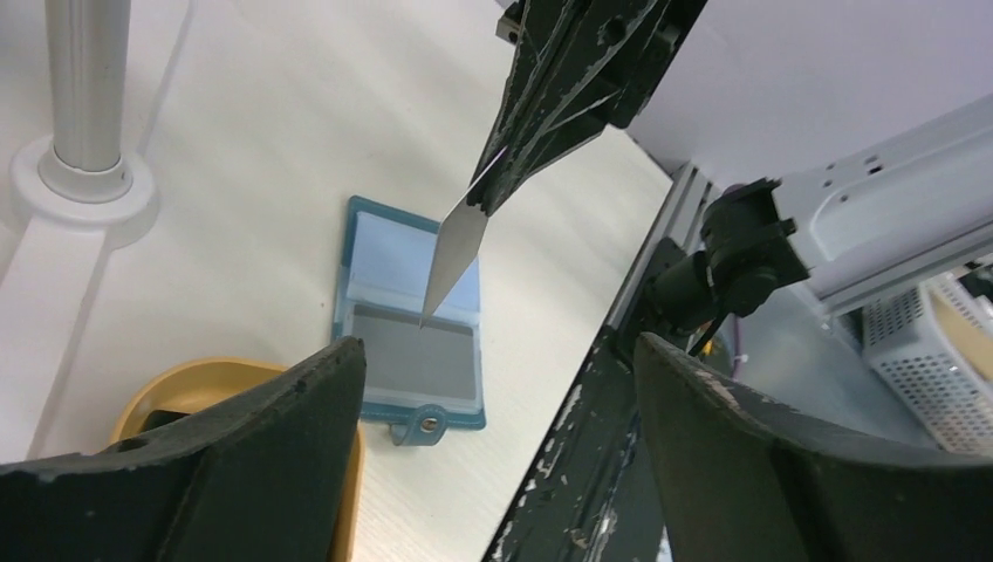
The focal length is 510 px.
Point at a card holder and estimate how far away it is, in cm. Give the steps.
Pixel: (432, 348)
Opposite edges: (333, 324), (479, 317)
Apparent span = sqrt((479 - 333)**2 + (324 - 317)**2) = 146 px
Actual span ~ 10.3 cm
Distance from the camera = focal length * actual span / apparent span = 510 * 10.3 / 146 = 36.0 cm
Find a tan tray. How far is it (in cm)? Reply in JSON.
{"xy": [205, 381], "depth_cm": 23.8}
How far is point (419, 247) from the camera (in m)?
0.368
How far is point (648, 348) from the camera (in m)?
0.132
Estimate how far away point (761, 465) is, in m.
0.075
